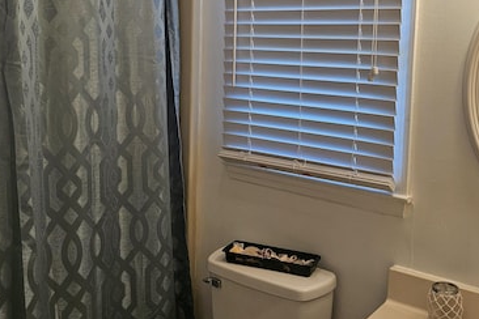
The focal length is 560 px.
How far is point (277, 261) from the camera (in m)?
1.818
